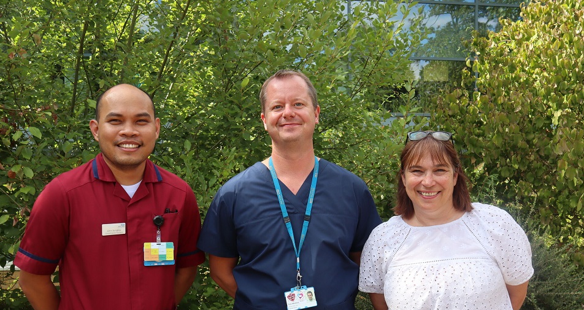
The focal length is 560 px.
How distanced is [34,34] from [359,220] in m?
2.00

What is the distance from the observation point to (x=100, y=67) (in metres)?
3.55

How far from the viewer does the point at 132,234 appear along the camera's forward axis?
224cm

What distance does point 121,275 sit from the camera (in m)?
2.20

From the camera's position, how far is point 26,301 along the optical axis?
12.3 ft

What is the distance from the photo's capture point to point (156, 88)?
11.2ft

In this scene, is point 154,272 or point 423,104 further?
point 423,104

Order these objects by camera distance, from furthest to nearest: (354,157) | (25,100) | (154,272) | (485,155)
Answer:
(485,155), (354,157), (25,100), (154,272)

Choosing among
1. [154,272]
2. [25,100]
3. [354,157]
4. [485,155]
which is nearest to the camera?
[154,272]

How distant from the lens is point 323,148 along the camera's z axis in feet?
12.6

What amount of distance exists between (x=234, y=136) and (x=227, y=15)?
74 centimetres

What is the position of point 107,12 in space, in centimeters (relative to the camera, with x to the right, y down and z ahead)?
(-112, -86, 343)

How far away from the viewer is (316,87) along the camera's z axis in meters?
3.37

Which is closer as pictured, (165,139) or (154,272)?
(154,272)

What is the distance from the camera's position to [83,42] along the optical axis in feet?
11.3

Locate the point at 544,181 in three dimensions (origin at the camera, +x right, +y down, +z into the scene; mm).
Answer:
(2003, 210, 4413)

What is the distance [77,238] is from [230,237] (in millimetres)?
646

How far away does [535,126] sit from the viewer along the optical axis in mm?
4391

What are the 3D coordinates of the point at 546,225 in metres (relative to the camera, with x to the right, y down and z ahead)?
(2.00, 0.55, 4.36)

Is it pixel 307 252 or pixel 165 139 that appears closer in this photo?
pixel 307 252

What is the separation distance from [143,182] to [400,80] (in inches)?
84.8

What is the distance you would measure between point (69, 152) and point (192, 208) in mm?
1086

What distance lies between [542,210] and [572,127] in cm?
65
